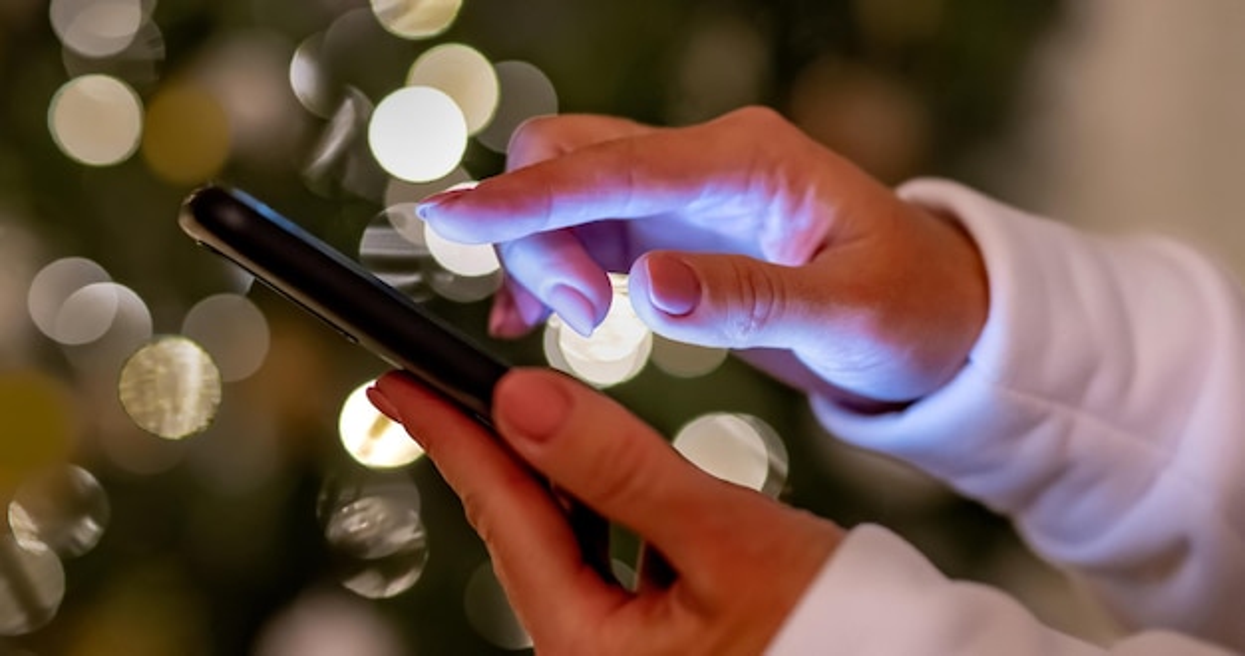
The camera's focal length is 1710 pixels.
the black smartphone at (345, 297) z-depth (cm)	45
